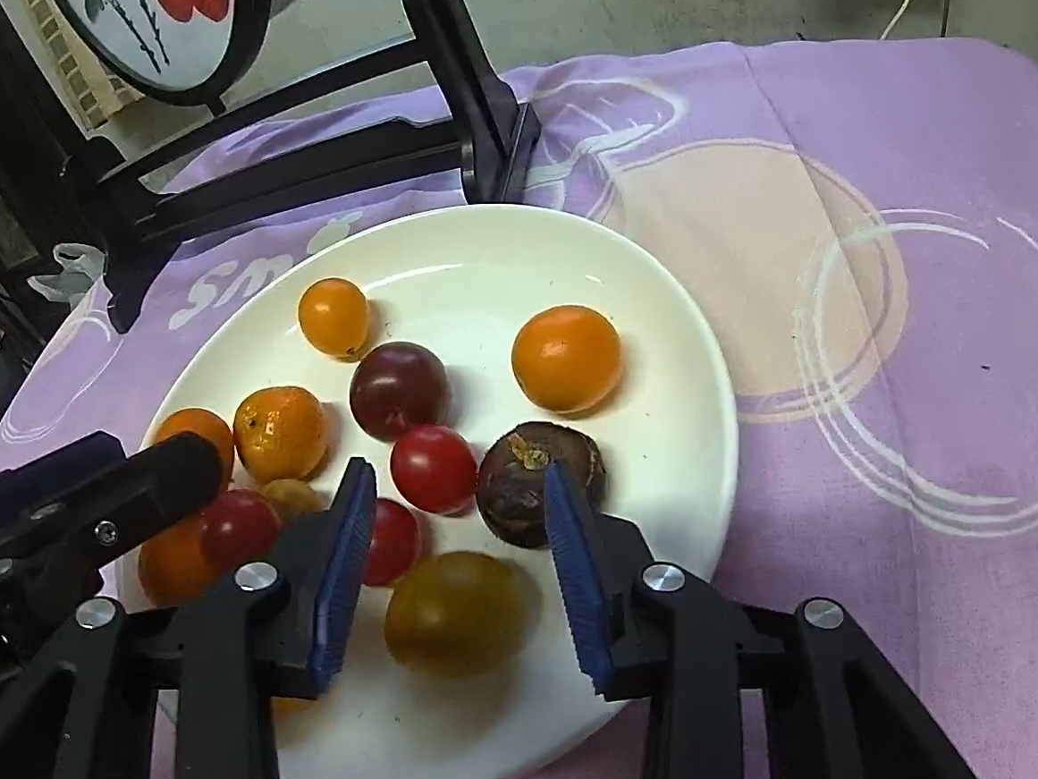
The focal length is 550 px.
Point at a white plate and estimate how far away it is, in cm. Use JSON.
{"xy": [454, 283], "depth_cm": 26.0}
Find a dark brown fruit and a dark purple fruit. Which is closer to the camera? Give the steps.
Dark brown fruit: at (513, 469), depth ≈ 16.8 cm
Dark purple fruit: at (400, 388), depth ≈ 19.6 cm
Comparison: 16.8 < 19.6
Answer: dark brown fruit
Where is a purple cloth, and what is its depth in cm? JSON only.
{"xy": [915, 243], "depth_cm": 17.6}
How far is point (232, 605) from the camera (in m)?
0.069
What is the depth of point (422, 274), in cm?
27.0
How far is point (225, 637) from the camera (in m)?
0.062
